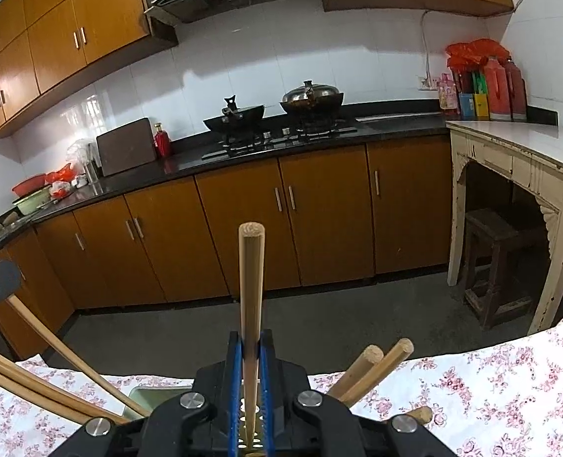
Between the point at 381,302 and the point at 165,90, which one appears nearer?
the point at 381,302

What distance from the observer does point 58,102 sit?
5.315 feet

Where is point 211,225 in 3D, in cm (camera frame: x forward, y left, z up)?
(140.7, 32.7, 1.8)

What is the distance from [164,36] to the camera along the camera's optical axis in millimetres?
1353

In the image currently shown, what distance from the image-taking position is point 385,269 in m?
1.484

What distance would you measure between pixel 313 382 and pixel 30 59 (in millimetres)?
2176

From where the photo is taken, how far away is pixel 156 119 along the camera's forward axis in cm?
173.4

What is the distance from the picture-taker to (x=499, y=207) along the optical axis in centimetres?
110.2

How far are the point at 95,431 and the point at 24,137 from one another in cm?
277.5

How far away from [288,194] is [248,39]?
1008 mm

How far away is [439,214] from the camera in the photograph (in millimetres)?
1342

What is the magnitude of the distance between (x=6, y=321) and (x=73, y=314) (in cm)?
62.6

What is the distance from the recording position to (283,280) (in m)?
1.523

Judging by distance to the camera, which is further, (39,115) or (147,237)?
(39,115)

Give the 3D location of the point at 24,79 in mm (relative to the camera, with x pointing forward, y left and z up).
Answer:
(1233, 1551, 1016)

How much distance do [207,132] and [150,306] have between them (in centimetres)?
112.2

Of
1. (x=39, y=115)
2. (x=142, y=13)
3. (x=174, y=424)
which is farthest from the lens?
(x=39, y=115)

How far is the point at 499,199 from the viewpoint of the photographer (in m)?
1.236

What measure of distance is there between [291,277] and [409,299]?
599 mm

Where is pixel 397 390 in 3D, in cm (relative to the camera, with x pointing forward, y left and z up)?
(32.4, -15.1, -19.7)

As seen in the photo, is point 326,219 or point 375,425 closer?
point 375,425

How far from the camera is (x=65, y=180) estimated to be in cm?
177.8

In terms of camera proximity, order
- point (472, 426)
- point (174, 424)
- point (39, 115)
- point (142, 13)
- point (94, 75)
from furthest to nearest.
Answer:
point (39, 115) → point (94, 75) → point (142, 13) → point (472, 426) → point (174, 424)
